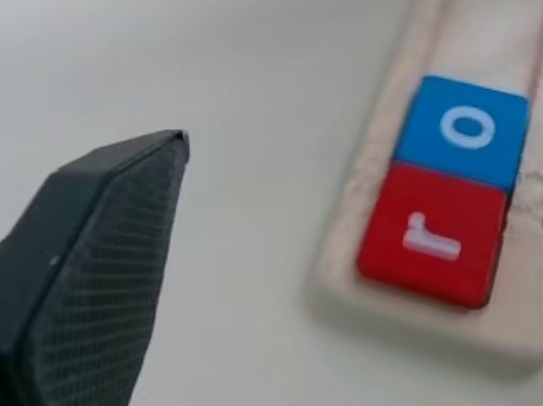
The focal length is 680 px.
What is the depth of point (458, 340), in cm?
16.4
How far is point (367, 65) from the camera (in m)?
0.214
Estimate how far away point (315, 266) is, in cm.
17.5
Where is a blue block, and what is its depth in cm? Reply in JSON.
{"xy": [463, 130], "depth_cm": 19.3}
